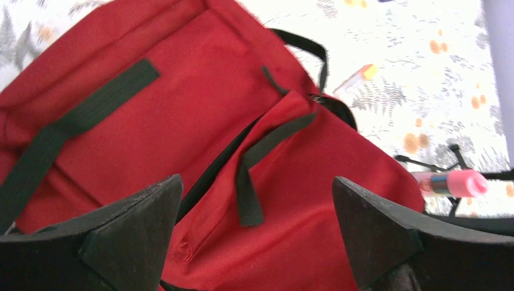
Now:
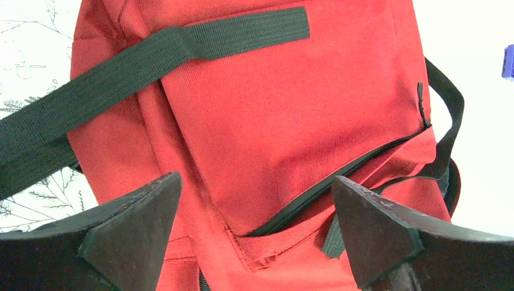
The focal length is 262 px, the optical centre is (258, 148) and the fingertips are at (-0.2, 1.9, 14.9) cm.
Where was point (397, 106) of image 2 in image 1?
[256, 91]
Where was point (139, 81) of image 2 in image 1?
[39, 172]
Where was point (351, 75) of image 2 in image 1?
[209, 87]
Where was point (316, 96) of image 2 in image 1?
[184, 116]
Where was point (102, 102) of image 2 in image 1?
[24, 194]
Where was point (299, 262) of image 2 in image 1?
[223, 241]
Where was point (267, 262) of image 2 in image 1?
[191, 250]
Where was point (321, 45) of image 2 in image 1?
[173, 76]
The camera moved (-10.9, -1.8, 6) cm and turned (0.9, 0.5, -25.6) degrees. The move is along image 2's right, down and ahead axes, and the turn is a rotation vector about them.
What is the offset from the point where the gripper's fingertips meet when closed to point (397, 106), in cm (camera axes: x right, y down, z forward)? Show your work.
Same point in image 1: (256, 91)
Lens distortion: small
Corrected for the turn = (256, 91) rotated by (-0.9, -0.5, 25.6) degrees = (278, 99)
Shift in x = 278 - 397 = -119 px
Pixels from centre = 278 - 258 = 20 px
Depth = (focal length * move right - pixels from centre * move ahead) / shift = (262 * (-10.9) - 20 * 6) / (-119) = (-2855.8 - 120) / (-119) = -2975.8 / (-119) = 25.0 cm
Right of the camera = (x - centre x) * depth / focal length = (397 - 258) * 25.0 / 262 = 13.3 cm
Down from the camera = (y - centre y) * depth / focal length = (106 - 148) * 25.0 / 262 = -4.0 cm
Offset = (right, down, depth) - fingertips = (13.3, -4.0, 25.0) - (-0.2, 1.9, 14.9) = (13.5, -5.9, 10.1) cm
Would closing now pinch that exact spot? no
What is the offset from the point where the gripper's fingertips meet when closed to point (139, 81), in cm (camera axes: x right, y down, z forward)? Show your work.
Same point in image 1: (39, 172)
Lens distortion: small
Corrected for the turn = (39, 172) rotated by (-0.9, -0.5, 25.6) degrees = (46, 78)
Shift in x = 46 - 139 = -93 px
Pixels from centre = 46 - 258 = -212 px
Depth = (focal length * move right - pixels from centre * move ahead) / shift = (262 * (-10.9) - (-212) * 6) / (-93) = (-2855.8 - (-1272)) / (-93) = -1583.8 / (-93) = 17.0 cm
Right of the camera = (x - centre x) * depth / focal length = (139 - 258) * 17.0 / 262 = -7.7 cm
Down from the camera = (y - centre y) * depth / focal length = (81 - 148) * 17.0 / 262 = -4.3 cm
Offset = (right, down, depth) - fingertips = (-7.7, -4.3, 17.0) - (-0.2, 1.9, 14.9) = (-7.5, -6.2, 2.1) cm
Would closing now pinch that exact spot? no
